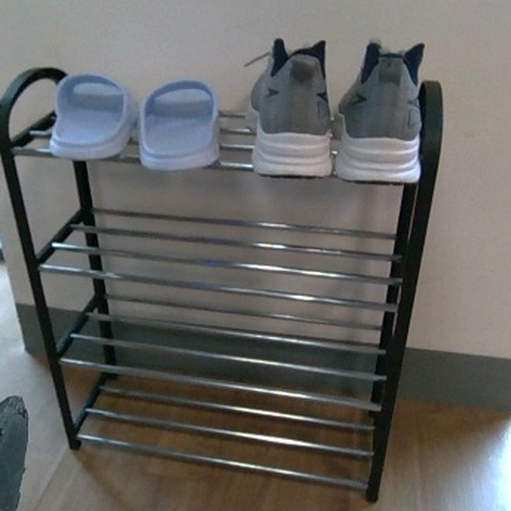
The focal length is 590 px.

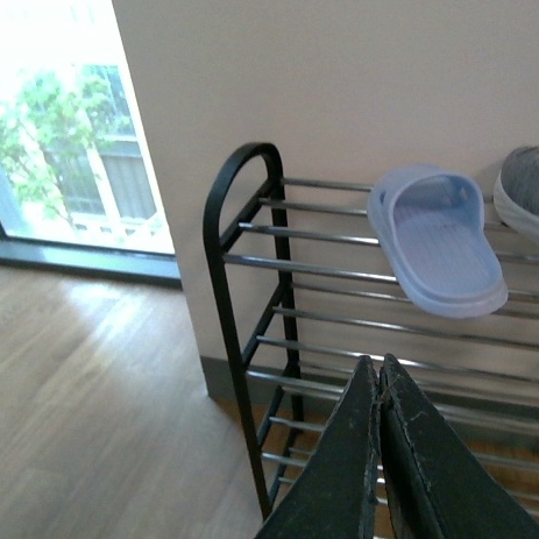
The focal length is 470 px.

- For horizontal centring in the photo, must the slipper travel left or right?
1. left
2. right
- 1.
